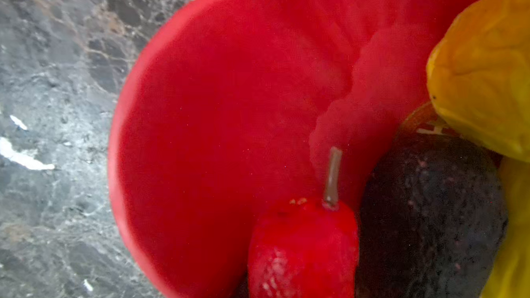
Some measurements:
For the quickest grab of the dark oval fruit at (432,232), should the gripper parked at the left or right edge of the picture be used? Right
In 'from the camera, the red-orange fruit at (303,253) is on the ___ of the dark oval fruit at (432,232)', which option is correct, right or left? Left
